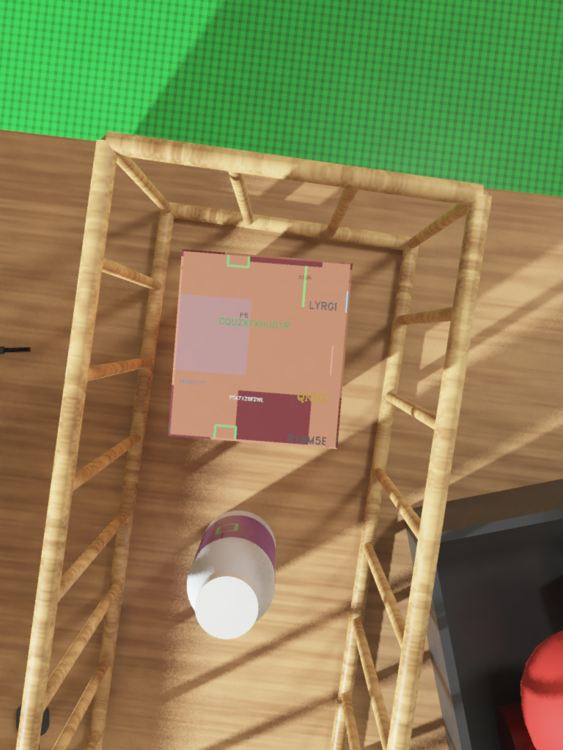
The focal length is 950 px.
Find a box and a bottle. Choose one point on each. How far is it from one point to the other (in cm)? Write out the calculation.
Box: pixel (259, 348), depth ≈ 34.8 cm
Bottle: pixel (233, 574), depth ≈ 45.4 cm
Offset across the image ≈ 10.6 cm
Depth offset = 45.4 − 34.8 = 10.6 cm
Straight-line distance = √(offset across the image² + depth offset²) = √(10.6² + 10.6²) = 15.0 cm
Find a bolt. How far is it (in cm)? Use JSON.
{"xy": [14, 349], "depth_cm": 57.0}
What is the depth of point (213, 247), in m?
0.571
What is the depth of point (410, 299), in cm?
56.4
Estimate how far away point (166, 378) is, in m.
0.574
